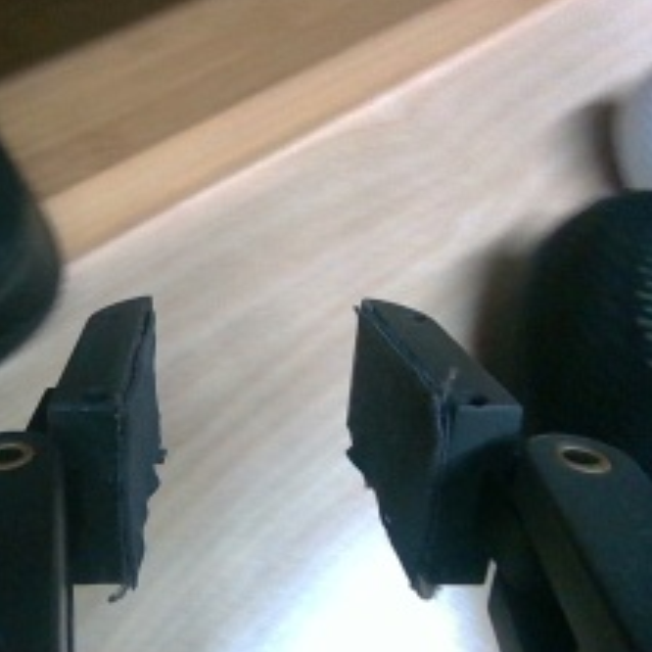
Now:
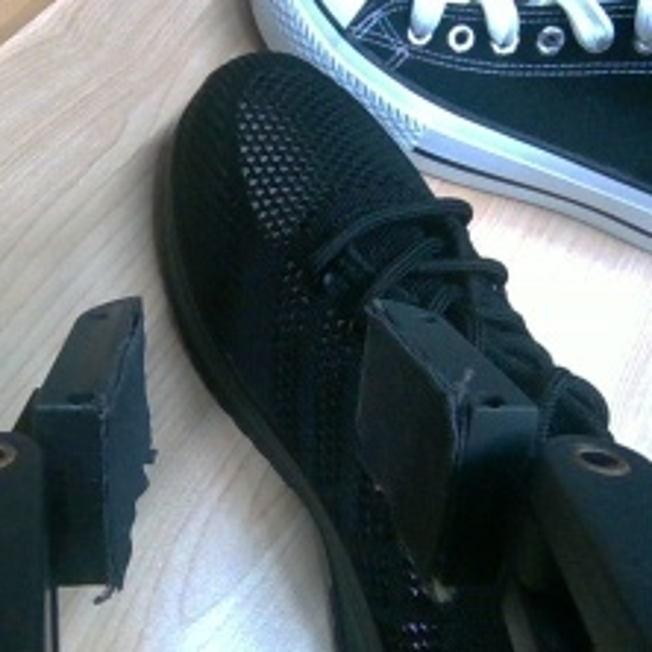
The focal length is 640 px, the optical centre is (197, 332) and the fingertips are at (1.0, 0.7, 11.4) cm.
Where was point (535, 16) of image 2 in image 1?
out of view
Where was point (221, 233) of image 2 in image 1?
[599, 384]
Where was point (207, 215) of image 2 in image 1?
[580, 357]
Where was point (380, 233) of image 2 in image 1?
out of view
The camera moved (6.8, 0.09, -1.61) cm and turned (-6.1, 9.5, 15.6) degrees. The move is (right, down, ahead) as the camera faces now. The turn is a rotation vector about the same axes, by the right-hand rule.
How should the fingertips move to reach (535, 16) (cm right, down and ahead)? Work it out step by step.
In image 1: out of view, so can't triangulate
Depth by eye: about 23.7 cm
Right of the camera: about 12.7 cm
Down from the camera: about -11.9 cm
Offset = (right, down, depth) - fingertips = (12.7, -11.9, 23.7) - (1.0, 0.7, 11.4) = (11.7, -12.6, 12.3) cm
Between the fingers? no
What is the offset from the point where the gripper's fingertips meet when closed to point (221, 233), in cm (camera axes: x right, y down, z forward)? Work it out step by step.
In image 1: (599, 384)
Lens distortion: small
Corrected for the turn = (599, 384) rotated by (6.1, -9.5, -15.6) degrees = (457, 227)
Disparity in x = 457 - 221 = 236 px
Pixels from centre = 457 - 197 = 260 px
Depth = (focal length * move right - pixels from centre * move ahead) / disparity = (640 * 6.8 - 260 * (-1.61)) / 236 = (4352 - (-418.6)) / 236 = 4770.6 / 236 = 20.2 cm
Right of the camera = (x - centre x) * depth / focal length = (221 - 197) * 20.2 / 640 = 0.8 cm
Down from the camera = (y - centre y) * depth / focal length = (233 - 332) * 20.2 / 640 = -3.1 cm
Offset = (right, down, depth) - fingertips = (0.8, -3.1, 20.2) - (1.0, 0.7, 11.4) = (-0.2, -3.8, 8.8) cm
Between the fingers? no
